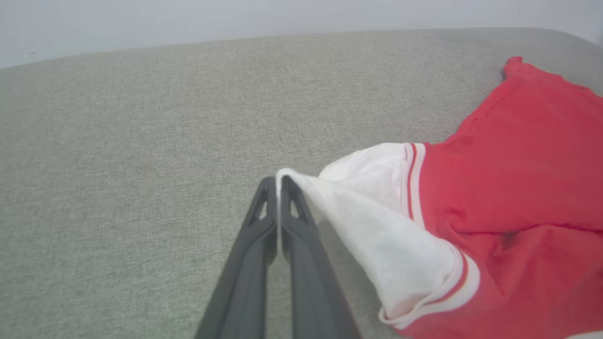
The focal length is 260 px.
Question: Which is closest to the camera between the surface at 439,13 and the garment @ 538,195?
Answer: The garment @ 538,195 is the nearer one.

Question: Which is closest to the camera between the surface at 252,157 and the surface at 318,28?
Answer: The surface at 252,157 is the nearer one.

Question: Which is closest to the camera between the surface at 31,251 and the surface at 326,322?
Answer: The surface at 326,322 is the nearer one.

Question: Which is closest to the camera between the surface at 133,66 and the surface at 343,119?
Answer: The surface at 343,119 is the nearer one.

